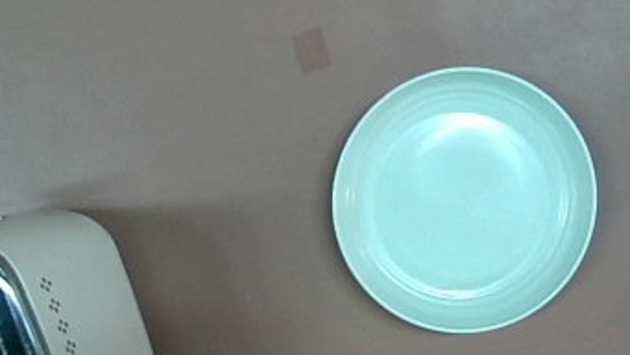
Query: Would the test x < width / 2 evaluate to true for the toaster?
Result: yes
Query: Pulling the toaster toward the side edge of the photo it's closest to: left or right?
Result: left
